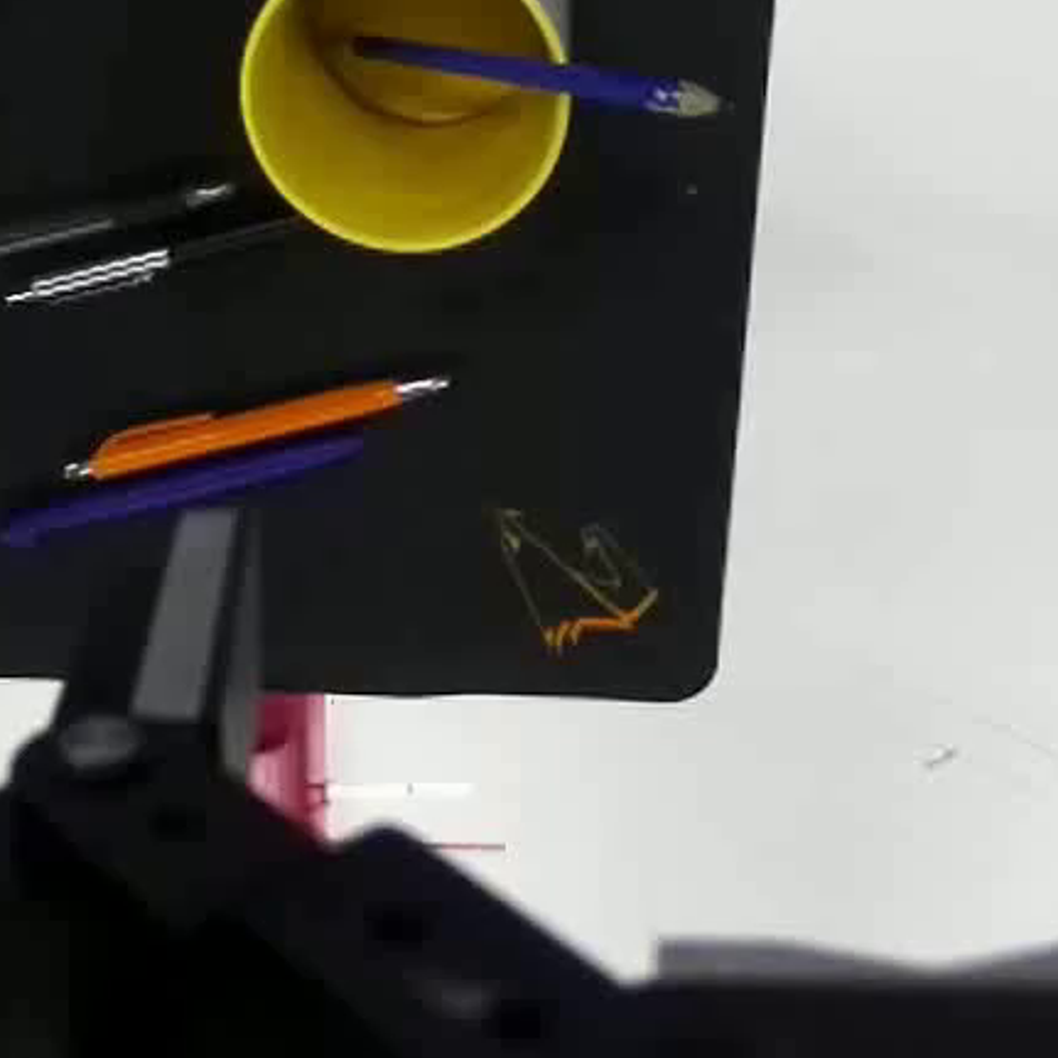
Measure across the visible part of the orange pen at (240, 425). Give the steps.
Physical span ~ 13.8 cm
Edge pixels: (63, 467), (441, 378)
Span in the image = sqrt((441 - 63)**2 + (467 - 378)**2) = 388 px
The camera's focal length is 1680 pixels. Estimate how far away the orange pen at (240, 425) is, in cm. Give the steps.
Depth = focal length * physical span / span in the image = 1680 * 13.8 / 388 = 59.8 cm
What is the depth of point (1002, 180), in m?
0.507
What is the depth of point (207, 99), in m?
0.522
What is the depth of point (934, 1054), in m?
0.081
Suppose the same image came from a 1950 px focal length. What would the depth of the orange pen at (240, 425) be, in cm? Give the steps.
Depth = focal length * physical span / span in the image = 1950 * 13.8 / 388 = 69.4 cm
